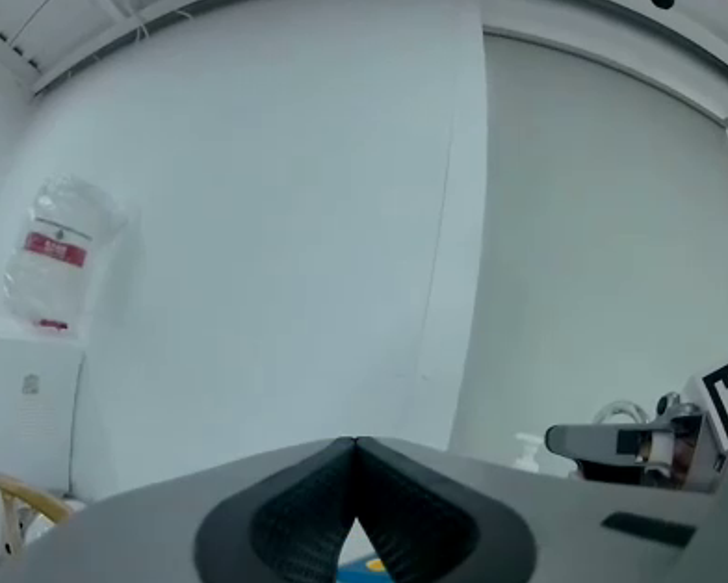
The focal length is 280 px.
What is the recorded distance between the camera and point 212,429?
21.85 inches

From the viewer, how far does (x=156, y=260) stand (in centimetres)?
69.0

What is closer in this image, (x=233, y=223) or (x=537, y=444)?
(x=537, y=444)

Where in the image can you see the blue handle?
(366, 580)

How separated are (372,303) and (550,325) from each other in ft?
1.636

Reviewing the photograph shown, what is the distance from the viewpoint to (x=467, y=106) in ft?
2.278

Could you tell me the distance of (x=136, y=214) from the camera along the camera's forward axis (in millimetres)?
751

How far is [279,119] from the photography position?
761mm

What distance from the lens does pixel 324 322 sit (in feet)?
1.930

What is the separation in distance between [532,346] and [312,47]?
4.052 ft

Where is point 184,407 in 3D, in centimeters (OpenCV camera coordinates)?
(-43.4, 28.0, 57.5)

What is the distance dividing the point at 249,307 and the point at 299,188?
32.3 centimetres

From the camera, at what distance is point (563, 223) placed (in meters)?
0.745

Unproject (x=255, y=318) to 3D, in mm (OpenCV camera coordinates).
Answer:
(-247, 61, 610)

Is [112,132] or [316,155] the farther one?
[112,132]

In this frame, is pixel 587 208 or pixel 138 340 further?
pixel 587 208

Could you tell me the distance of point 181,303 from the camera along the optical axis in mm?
645

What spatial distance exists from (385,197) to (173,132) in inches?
33.27
